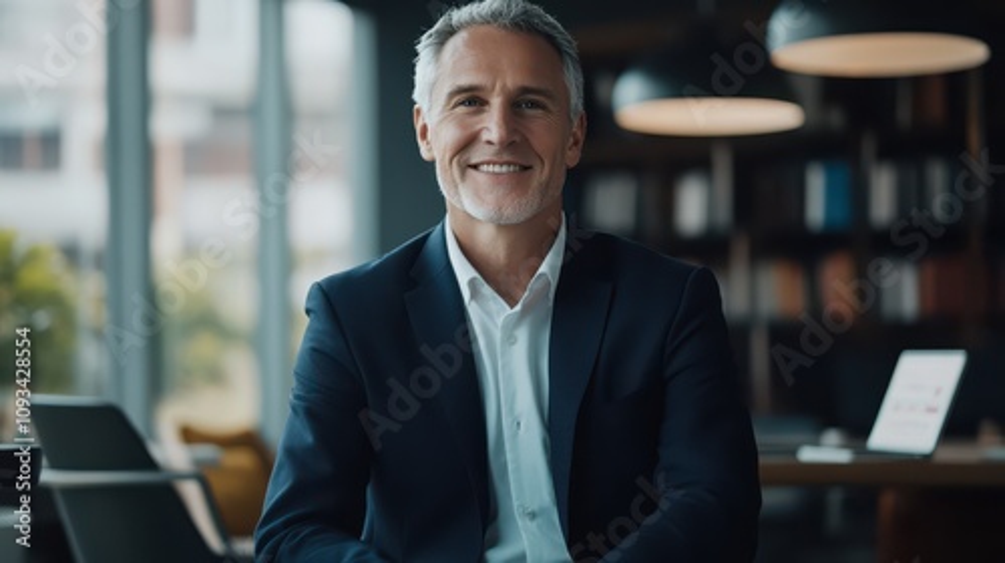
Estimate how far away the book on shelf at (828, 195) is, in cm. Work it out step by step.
Endpoints: (828, 159), (828, 230)
Real span ≈ 35.7 cm
Span in the image = 230 − 159 = 71 px
Focal length ≈ 1430 px
Depth = focal length × real span / span in the image = 1430 × 35.7 / 71 = 719.0 cm
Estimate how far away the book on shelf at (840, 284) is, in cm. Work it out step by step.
Endpoints: (833, 251), (846, 328)
Real span ≈ 38.9 cm
Span in the image = √((846 − 833)² + (328 − 251)²) = 78 px
Depth = focal length × real span / span in the image = 1430 × 38.9 / 78 = 713.2 cm
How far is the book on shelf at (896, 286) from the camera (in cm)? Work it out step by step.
Endpoints: (899, 260), (899, 321)
Real span ≈ 30.0 cm
Span in the image = 321 − 260 = 61 px
Depth = focal length × real span / span in the image = 1430 × 30.0 / 61 = 703.3 cm
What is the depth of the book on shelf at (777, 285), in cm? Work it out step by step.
Endpoints: (779, 258), (779, 318)
Real span ≈ 31.4 cm
Span in the image = 318 − 258 = 60 px
Depth = focal length × real span / span in the image = 1430 × 31.4 / 60 = 748.4 cm
